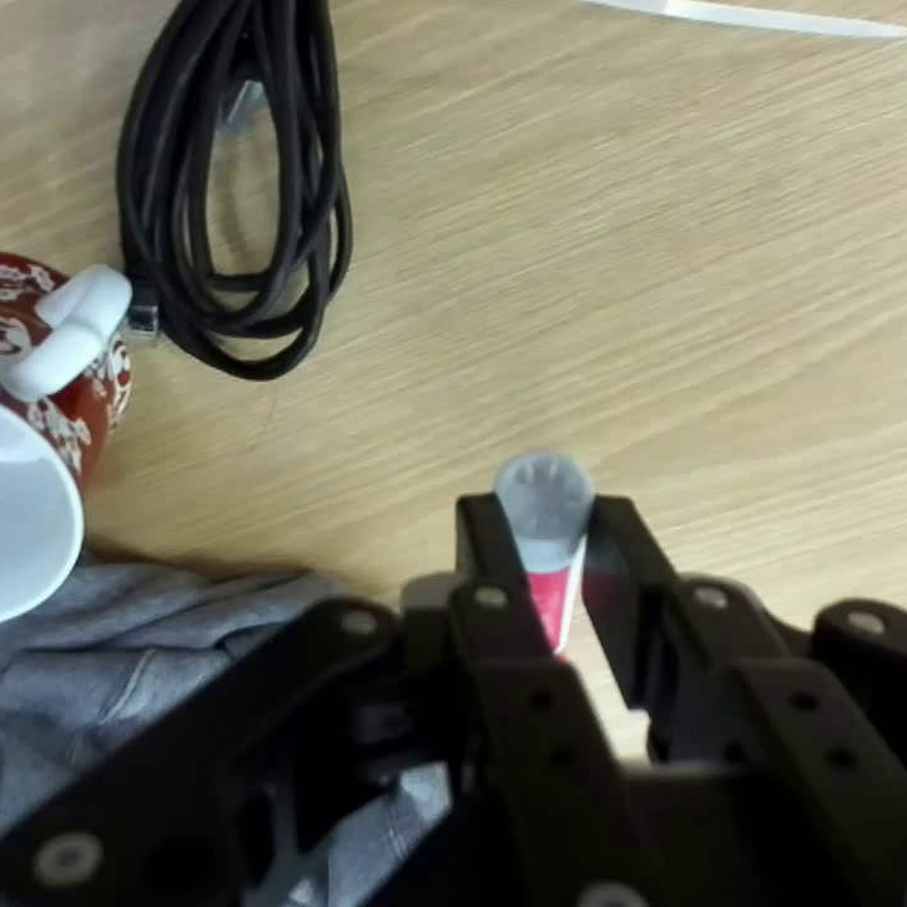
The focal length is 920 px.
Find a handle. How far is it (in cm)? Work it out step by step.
Location: (85, 306)
Edges: (33, 399), (103, 266)
Apparent size = √((103 − 33)² + (399 − 266)²) = 150 px
Real size ≈ 4.5 cm
Distance from the camera = focal length × real size ÷ apparent size = 920 × 4.5 ÷ 150 = 27.6 cm
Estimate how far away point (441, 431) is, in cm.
37.6
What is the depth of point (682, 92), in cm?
30.8
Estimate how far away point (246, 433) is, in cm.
37.1
